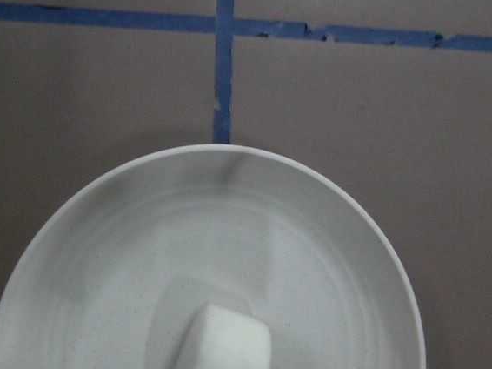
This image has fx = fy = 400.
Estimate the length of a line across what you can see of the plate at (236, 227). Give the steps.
Actual size: about 17.3 cm
Opposite edges: (22, 256), (396, 256)
Size in the image = 396 - 22 = 374 px
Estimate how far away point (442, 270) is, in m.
0.22
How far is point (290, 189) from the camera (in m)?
0.20
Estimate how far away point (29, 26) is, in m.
0.22
